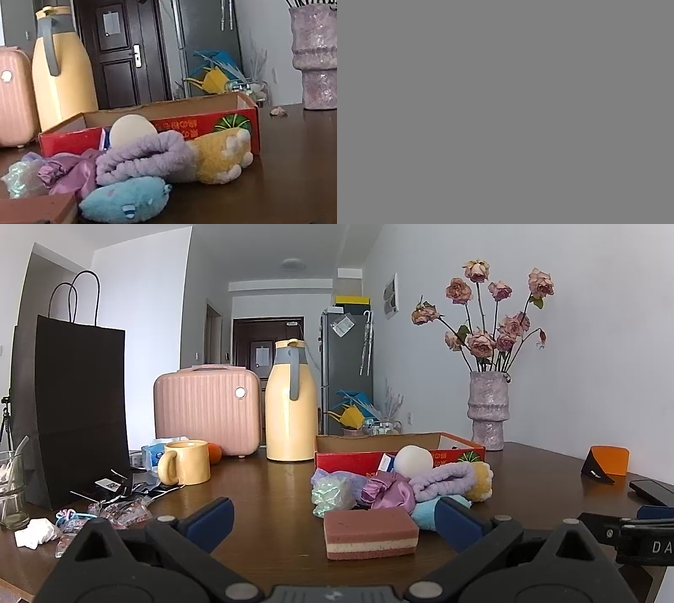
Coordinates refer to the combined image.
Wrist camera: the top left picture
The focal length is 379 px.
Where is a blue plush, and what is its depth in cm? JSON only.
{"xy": [125, 199], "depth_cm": 34.2}
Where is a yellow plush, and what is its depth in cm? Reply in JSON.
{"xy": [221, 157], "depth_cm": 42.6}
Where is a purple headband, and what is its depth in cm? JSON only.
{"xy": [145, 157], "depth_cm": 39.3}
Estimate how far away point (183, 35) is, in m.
3.31
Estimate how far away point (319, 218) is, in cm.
31.7
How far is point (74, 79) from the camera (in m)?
0.78
